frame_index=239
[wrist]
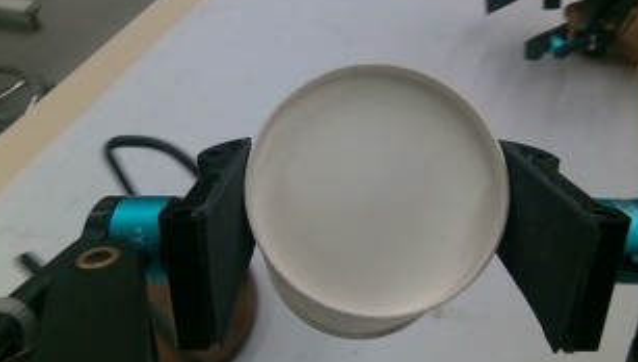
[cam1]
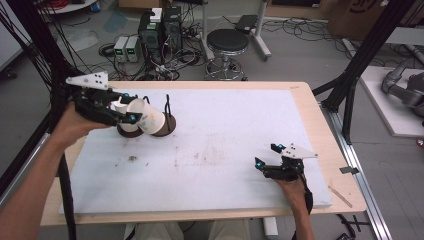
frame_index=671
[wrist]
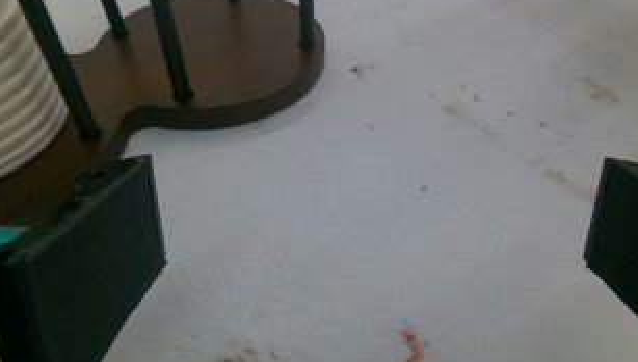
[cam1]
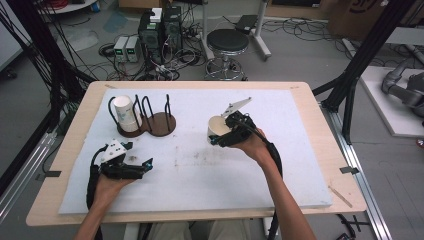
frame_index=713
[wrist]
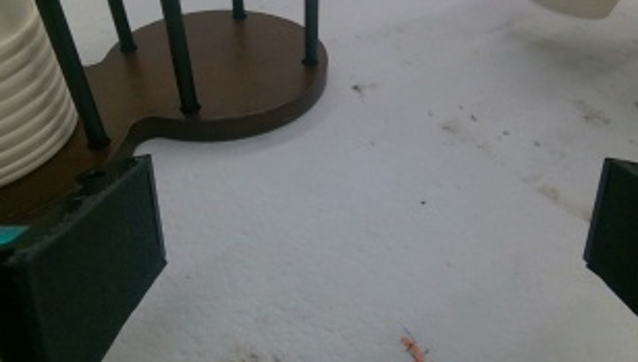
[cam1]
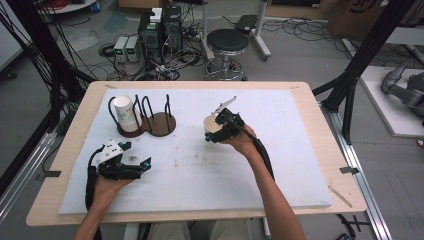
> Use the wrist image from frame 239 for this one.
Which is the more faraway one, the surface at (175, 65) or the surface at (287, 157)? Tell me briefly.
The farther one is the surface at (175, 65).
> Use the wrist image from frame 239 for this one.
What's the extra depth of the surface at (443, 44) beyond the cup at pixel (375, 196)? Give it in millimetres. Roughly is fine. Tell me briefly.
About 420 mm.
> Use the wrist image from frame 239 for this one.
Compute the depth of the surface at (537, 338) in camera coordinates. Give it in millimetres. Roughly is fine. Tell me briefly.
Roughly 303 mm.
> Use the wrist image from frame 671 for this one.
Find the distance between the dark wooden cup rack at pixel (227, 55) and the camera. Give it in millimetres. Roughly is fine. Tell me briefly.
It's roughly 205 mm from the lens.
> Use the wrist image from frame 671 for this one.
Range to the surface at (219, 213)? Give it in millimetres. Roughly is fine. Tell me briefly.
Maybe 153 mm.
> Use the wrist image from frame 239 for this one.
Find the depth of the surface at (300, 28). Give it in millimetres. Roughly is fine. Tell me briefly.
Depth: 520 mm.
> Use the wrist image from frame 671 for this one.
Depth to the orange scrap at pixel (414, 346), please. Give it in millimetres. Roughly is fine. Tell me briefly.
122 mm, roughly.
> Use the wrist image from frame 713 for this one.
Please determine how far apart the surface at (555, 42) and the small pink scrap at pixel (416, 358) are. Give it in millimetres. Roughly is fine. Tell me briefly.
It comes to 244 mm.
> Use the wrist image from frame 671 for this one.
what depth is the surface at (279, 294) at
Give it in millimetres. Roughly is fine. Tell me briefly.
Depth: 132 mm.
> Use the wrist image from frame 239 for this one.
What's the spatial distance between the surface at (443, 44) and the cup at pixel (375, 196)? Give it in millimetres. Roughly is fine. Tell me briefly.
My estimate is 468 mm.
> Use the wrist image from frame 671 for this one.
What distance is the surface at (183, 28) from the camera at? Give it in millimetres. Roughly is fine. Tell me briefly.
Somewhere near 222 mm.
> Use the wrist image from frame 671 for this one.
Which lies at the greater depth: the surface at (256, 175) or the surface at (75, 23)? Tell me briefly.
The surface at (75, 23), I'd say.
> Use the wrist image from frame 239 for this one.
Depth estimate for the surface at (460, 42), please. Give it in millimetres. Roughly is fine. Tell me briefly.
509 mm from the camera.
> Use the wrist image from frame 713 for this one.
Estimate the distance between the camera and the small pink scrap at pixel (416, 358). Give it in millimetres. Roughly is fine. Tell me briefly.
Roughly 124 mm from the viewpoint.
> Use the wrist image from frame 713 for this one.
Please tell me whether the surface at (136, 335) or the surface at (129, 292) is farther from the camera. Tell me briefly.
My answer is the surface at (136, 335).
